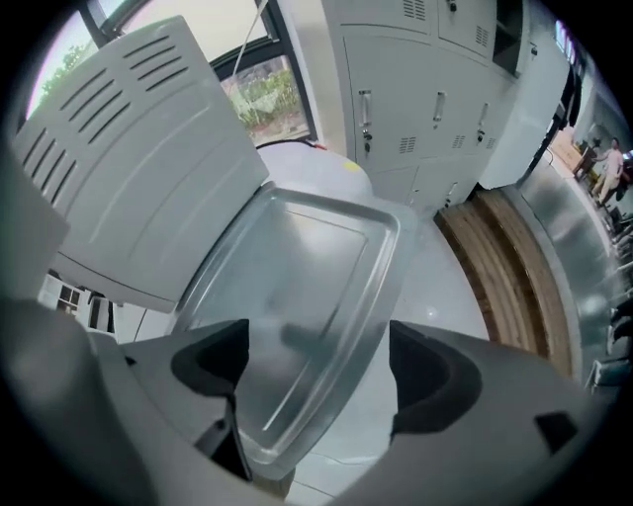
Locate the silver baking tray and estimate the distance from the camera (centimetres). Answer in JSON.
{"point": [308, 267], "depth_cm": 15.7}

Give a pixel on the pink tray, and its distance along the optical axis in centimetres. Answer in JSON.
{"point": null, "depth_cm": null}

